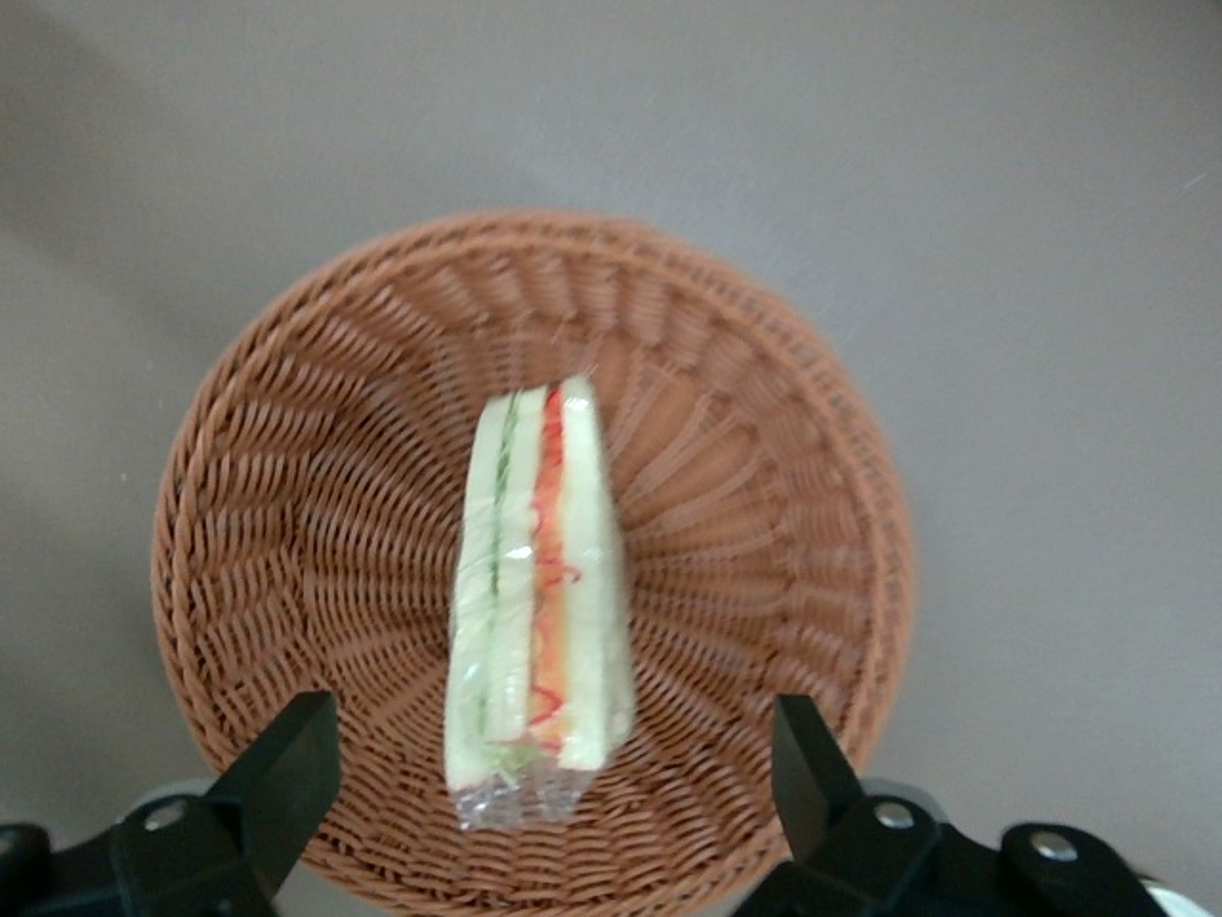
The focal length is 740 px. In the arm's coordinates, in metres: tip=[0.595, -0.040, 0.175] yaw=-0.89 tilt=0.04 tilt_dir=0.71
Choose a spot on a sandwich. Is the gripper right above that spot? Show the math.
Sandwich: at (539, 612)
Where the gripper would land: (576, 605)
Offset right in the picture ≈ -0.011 m
Offset up in the picture ≈ -0.001 m
Picture right, in the arm's axes = (cos(yaw), sin(yaw)) = (cos(-0.89), sin(-0.89)) = (0.629, -0.777)
Picture up, in the arm's axes = (-sin(yaw), cos(yaw)) = (0.777, 0.629)
Move = offset right · picture right + offset up · picture up = -0.011 · (0.629, -0.777) + (-0.001) · (0.777, 0.629) = (-0.008, 0.008) m
Goal = tip + move = (0.595, -0.040) + (-0.008, 0.008) = (0.587, -0.032) m
Distance to move = √((-0.008)² + 0.008²) = 0.011 m
Lined up (within 0.02 m)? 0.011 < 0.02, so yes
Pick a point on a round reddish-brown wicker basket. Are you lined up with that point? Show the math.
Round reddish-brown wicker basket: at (251, 497)
Where the gripper would land: (576, 605)
Offset right in the picture ≈ -0.136 m
Offset up in the picture ≈ 0.024 m
Picture right, in the arm's axes = (cos(yaw), sin(yaw)) = (cos(-0.89), sin(-0.89)) = (0.629, -0.777)
Picture up, in the arm's axes = (-sin(yaw), cos(yaw)) = (0.777, 0.629)
Move = offset right · picture right + offset up · picture up = -0.136 · (0.629, -0.777) + 0.024 · (0.777, 0.629) = (-0.067, 0.121) m
Goal = tip + move = (0.595, -0.040) + (-0.067, 0.121) = (0.528, 0.081) m
Distance to move = √((-0.067)² + 0.121²) = 0.138 m
Lined up (within 0.02 m)? 0.138 ≥ 0.02, so no
